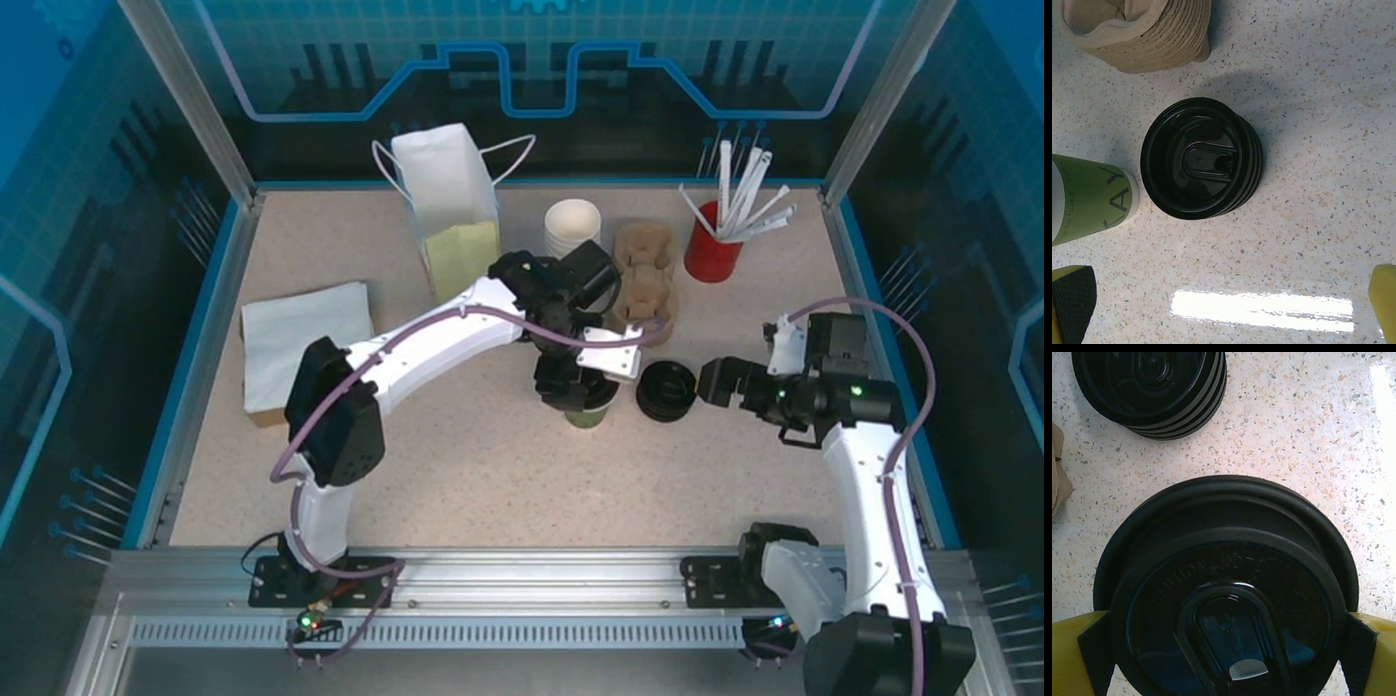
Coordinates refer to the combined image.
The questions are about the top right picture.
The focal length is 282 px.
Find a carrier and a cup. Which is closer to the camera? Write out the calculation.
Carrier: pixel (1138, 32), depth: about 17.9 cm
Cup: pixel (1074, 208), depth: about 21.3 cm
Depths: 17.9 < 21.3
Closer: carrier
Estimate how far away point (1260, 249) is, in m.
0.240
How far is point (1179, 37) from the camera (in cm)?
19.8
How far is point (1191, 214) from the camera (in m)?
0.200
